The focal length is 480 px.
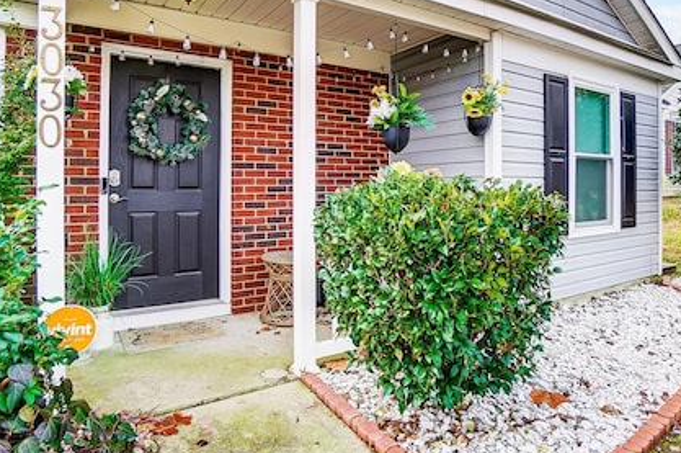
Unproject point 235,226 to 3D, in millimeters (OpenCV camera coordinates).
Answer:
(-903, -17, 4284)

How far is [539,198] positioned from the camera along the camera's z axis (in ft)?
7.72

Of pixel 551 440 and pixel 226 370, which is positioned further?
pixel 226 370

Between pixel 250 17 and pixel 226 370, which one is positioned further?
pixel 250 17

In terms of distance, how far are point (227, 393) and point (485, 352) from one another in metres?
1.47

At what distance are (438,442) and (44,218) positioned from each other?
2.10 m

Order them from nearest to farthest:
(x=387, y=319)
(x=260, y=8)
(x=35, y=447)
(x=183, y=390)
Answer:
(x=35, y=447) < (x=387, y=319) < (x=183, y=390) < (x=260, y=8)

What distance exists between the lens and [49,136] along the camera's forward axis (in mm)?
2263

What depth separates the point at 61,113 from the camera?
7.52 feet

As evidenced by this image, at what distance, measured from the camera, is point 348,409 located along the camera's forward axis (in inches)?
103

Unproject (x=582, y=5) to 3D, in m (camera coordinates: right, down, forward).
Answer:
(2.57, -2.34, 4.70)

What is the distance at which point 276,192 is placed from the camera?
448 centimetres

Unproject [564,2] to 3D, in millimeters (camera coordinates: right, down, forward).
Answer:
(2286, -2282, 4514)

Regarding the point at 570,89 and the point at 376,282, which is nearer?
the point at 376,282

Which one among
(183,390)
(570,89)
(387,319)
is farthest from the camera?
(570,89)

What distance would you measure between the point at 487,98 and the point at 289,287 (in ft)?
7.38

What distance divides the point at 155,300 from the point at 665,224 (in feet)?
34.3

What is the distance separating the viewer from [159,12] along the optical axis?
12.2ft

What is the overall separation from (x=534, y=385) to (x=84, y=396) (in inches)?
102

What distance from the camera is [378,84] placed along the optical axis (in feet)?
16.1

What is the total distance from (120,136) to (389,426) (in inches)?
117

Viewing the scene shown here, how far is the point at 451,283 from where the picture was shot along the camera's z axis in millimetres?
2141

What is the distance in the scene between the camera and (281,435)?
2.43m
